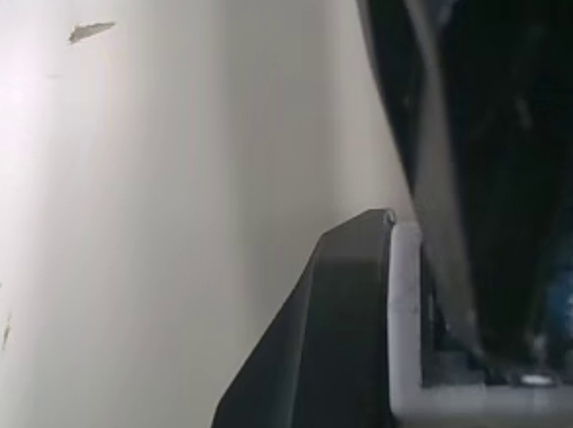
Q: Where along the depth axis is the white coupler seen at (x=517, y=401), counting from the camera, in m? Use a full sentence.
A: The white coupler seen at (x=517, y=401) has a depth from the camera of 0.063 m.
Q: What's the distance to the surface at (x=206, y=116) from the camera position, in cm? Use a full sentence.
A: The camera is separated from the surface at (x=206, y=116) by 12.1 cm.
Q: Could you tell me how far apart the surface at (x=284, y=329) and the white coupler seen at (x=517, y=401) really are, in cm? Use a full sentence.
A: A straight line from the surface at (x=284, y=329) to the white coupler seen at (x=517, y=401) would be 2.1 cm long.
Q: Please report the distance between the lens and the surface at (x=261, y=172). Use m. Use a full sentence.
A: The surface at (x=261, y=172) appears at a camera distance of 0.116 m.
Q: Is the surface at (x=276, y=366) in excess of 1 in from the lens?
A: Yes.
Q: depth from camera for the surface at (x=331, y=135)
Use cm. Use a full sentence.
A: From the lens, the surface at (x=331, y=135) is about 11.7 cm away.
